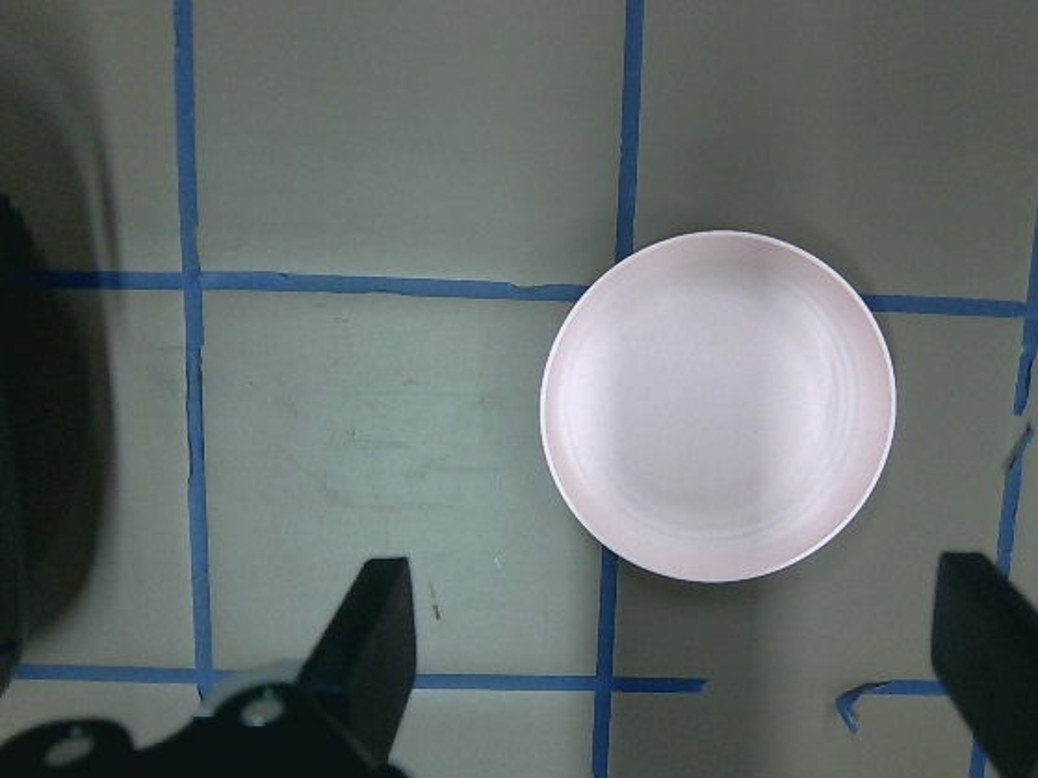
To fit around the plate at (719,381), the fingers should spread 20 cm.
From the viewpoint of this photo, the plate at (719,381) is 50 cm away.
